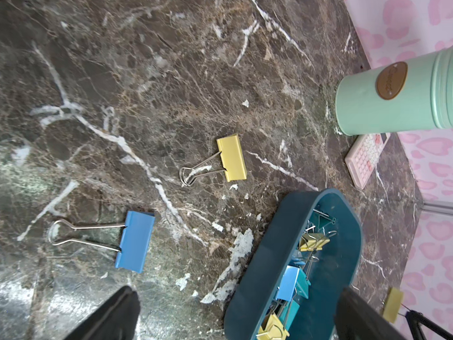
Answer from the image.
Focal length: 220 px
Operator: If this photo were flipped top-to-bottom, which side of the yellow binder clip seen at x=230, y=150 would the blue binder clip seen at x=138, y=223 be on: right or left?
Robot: left
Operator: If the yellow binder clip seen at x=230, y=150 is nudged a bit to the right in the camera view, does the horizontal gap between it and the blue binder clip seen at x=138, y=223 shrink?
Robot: no
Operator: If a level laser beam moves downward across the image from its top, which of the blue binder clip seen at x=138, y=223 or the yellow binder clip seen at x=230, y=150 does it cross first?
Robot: the yellow binder clip
